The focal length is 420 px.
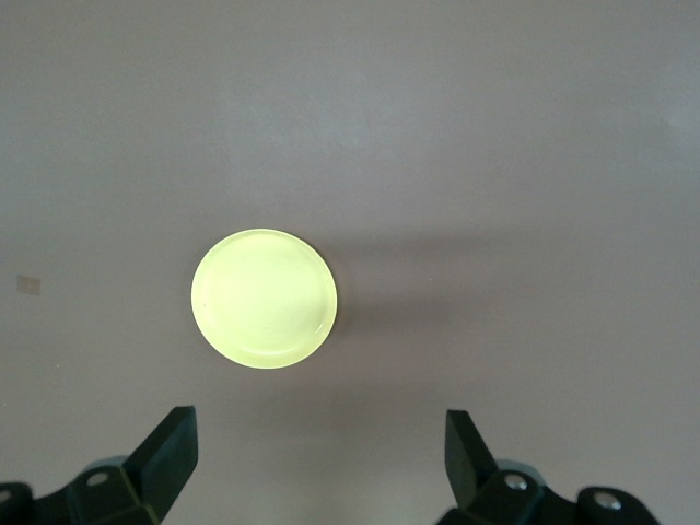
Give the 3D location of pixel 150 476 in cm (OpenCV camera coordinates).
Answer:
(-5.6, 5.9, 11.6)

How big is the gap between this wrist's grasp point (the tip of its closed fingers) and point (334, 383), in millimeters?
426

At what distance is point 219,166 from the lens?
52.4 cm

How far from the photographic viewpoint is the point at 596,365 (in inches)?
22.47

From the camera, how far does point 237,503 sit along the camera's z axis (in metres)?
0.610

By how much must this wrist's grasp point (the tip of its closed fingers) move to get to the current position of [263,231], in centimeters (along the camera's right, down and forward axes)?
(-10.2, -10.1, 37.1)

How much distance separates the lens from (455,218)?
53.7 centimetres

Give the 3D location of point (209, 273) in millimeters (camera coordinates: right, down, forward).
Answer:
(-185, 13, 545)

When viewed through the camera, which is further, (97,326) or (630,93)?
(97,326)

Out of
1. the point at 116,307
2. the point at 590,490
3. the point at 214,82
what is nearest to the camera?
the point at 590,490

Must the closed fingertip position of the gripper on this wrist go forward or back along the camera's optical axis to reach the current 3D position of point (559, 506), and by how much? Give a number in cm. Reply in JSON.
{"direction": "back", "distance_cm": 6.3}

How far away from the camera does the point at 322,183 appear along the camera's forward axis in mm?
529

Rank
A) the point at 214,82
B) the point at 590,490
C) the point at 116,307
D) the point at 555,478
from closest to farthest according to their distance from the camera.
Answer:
1. the point at 590,490
2. the point at 214,82
3. the point at 116,307
4. the point at 555,478

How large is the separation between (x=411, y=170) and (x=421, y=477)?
0.429 m

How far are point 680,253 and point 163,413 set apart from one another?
0.726 m

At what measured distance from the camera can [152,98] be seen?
0.509 m

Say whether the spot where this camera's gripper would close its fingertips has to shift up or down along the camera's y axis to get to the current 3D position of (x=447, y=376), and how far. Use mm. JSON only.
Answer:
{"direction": "down", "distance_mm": 93}

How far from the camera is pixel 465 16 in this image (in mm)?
493

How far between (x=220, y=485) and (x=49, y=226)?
1.382 ft

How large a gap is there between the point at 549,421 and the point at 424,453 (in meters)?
0.179

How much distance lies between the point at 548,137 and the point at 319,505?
0.592 metres

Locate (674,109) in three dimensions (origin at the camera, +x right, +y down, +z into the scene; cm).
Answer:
(39.3, -18.9, 51.3)

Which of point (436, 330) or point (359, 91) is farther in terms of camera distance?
point (436, 330)

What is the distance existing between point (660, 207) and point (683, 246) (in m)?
0.063

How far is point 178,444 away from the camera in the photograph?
135 mm

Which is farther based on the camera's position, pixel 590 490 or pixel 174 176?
pixel 174 176

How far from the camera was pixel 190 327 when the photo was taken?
563 mm
